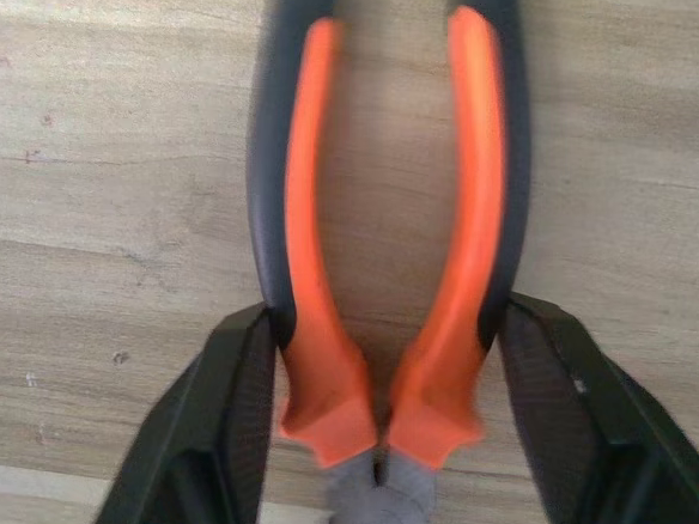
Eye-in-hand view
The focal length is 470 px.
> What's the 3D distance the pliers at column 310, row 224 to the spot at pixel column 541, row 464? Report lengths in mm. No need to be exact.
57
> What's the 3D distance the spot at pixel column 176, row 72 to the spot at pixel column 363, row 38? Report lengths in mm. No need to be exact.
40
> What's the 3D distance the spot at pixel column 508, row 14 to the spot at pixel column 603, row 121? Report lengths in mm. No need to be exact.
31
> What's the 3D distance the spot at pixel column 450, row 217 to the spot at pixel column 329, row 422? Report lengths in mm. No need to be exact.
49
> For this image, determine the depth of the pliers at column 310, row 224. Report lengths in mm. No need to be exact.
88
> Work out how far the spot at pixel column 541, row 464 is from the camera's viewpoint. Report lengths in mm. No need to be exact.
77
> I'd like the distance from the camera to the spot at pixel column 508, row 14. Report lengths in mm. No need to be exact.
87
